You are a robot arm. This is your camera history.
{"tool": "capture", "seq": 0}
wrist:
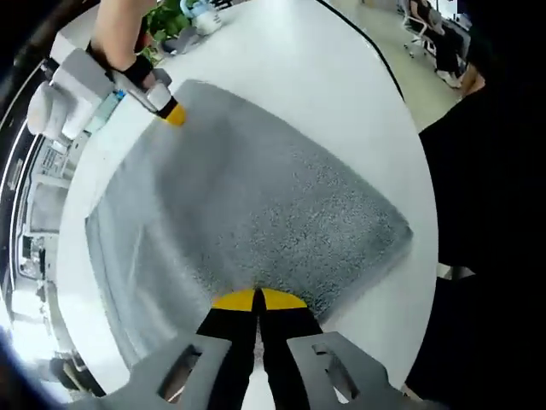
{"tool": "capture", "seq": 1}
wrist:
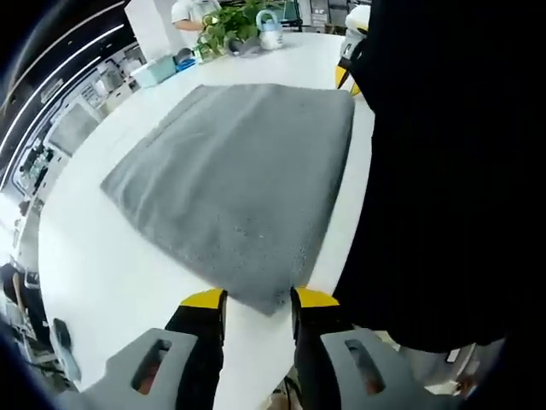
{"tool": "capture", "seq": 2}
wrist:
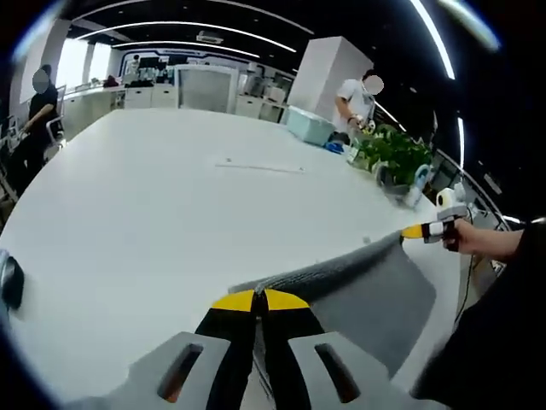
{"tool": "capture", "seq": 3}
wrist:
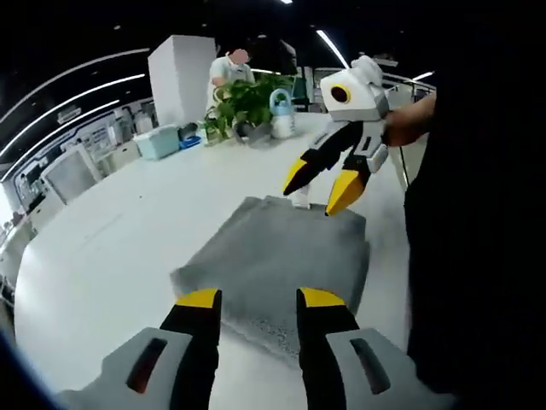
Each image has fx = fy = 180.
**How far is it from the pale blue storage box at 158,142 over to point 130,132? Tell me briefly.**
Roughly 2852 mm.

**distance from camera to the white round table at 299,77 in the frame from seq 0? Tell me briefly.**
About 174 mm from the camera.

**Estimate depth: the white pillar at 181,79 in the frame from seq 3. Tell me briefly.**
Roughly 2299 mm from the viewpoint.

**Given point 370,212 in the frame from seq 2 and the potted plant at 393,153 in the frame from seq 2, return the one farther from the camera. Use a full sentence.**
The potted plant at 393,153 in the frame from seq 2 is further away.

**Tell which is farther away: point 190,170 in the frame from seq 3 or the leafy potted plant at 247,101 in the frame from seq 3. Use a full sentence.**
My answer is the leafy potted plant at 247,101 in the frame from seq 3.

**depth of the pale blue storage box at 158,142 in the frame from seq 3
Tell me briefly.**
Somewhere near 656 mm.

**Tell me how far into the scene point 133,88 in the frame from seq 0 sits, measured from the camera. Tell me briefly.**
Looks like 103 mm.

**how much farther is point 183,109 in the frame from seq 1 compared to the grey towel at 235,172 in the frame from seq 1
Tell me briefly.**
Close to 123 mm.

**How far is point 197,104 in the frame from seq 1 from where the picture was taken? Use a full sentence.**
Point 197,104 in the frame from seq 1 sits about 315 mm away.

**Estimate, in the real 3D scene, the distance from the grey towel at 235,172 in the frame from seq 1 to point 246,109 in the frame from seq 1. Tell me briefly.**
Around 138 mm.

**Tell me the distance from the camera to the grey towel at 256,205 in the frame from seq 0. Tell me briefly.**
I'd say 139 mm.

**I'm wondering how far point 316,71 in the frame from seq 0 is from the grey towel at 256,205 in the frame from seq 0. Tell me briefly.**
The distance is about 185 mm.

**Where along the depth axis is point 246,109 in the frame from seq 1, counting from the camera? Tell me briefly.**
The depth is 261 mm.

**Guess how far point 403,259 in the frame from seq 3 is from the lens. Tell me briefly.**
About 182 mm from the camera.

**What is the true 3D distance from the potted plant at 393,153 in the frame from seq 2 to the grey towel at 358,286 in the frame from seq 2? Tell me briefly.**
About 668 mm, straight-line.

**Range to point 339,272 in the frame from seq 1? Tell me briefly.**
It's about 134 mm away.

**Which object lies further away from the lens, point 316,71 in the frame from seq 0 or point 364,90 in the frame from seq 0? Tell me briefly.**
That's point 316,71 in the frame from seq 0.

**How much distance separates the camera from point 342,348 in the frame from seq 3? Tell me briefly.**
Looks like 46 mm.

